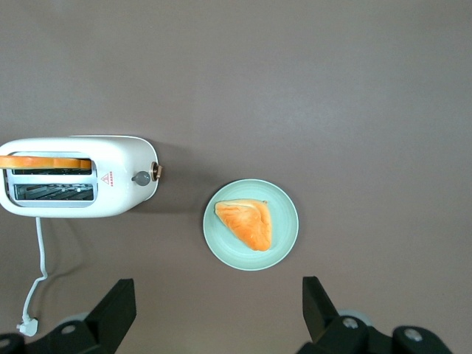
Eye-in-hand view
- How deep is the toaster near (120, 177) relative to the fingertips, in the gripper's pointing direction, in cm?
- 29.4 cm
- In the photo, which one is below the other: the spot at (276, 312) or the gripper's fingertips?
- The spot at (276, 312)
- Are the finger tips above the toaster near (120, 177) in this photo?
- No
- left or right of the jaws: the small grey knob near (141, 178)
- Left
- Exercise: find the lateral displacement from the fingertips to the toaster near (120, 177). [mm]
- Left: 178 mm
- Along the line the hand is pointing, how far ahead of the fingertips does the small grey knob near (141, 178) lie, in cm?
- 30.8 cm
